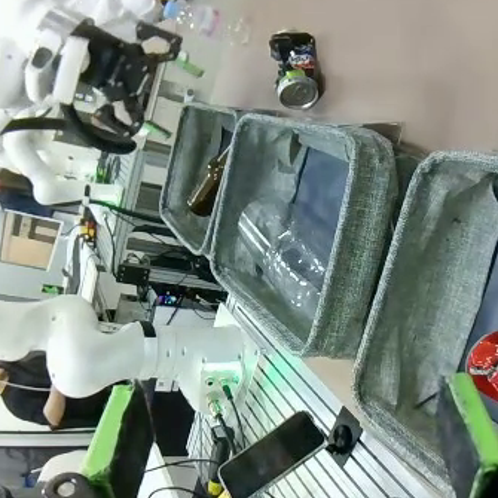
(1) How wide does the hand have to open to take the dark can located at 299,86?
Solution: 5.8cm
